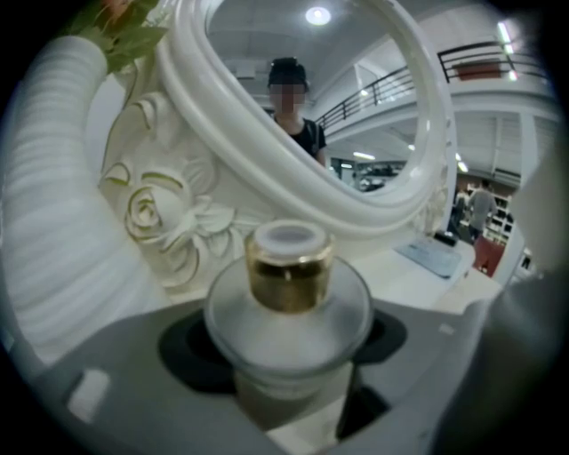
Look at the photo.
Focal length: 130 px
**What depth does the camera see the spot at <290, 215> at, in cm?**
Around 12.1cm.

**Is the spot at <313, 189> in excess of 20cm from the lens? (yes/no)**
No

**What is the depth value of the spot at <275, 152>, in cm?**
Roughly 9.2cm.

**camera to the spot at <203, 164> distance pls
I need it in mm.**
I'd say 88mm.

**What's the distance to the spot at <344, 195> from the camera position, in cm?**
Roughly 12.3cm.

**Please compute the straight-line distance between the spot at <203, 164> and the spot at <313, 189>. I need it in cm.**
roughly 9.1cm

